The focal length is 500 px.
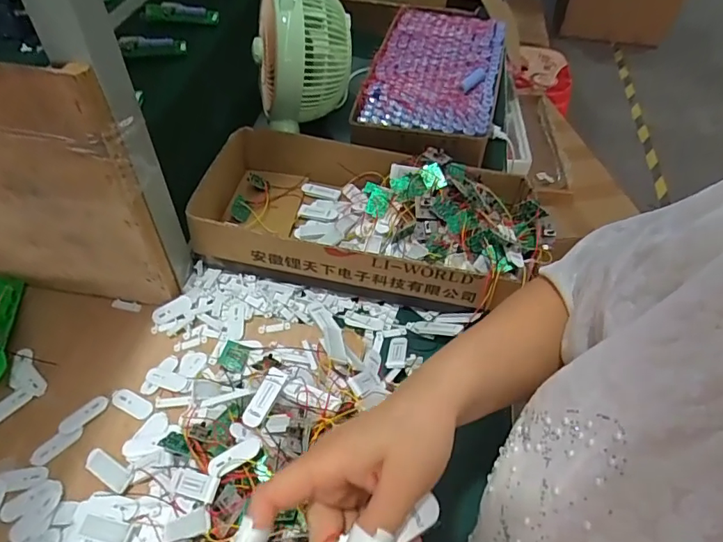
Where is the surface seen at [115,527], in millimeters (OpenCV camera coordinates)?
(-212, 221, 434)

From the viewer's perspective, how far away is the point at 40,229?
1.671 ft

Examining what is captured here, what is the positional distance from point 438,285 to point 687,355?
346mm

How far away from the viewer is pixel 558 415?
0.304 m

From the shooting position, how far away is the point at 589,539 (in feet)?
0.823

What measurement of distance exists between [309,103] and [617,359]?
0.595m

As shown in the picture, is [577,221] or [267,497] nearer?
[267,497]

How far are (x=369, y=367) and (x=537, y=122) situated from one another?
79.4 cm

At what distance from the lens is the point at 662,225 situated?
0.887ft

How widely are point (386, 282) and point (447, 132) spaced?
0.267 metres

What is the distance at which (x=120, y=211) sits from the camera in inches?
18.50

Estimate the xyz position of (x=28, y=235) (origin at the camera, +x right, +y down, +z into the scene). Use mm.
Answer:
(-340, -36, 518)

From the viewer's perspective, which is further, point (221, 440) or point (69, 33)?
point (221, 440)

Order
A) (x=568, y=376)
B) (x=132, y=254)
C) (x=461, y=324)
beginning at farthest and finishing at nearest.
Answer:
(x=461, y=324)
(x=132, y=254)
(x=568, y=376)

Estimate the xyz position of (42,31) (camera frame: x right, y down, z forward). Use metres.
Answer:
(-0.220, -0.165, 0.351)

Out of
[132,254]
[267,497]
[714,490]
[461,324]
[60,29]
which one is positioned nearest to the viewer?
[714,490]

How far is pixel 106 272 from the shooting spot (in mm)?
562

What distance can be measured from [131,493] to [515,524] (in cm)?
34.9

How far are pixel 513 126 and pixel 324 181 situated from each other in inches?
19.14

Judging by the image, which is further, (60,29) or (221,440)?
(221,440)

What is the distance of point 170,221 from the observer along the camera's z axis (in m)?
0.542

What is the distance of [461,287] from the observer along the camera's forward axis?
0.570 meters

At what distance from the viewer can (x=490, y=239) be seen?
0.558 metres
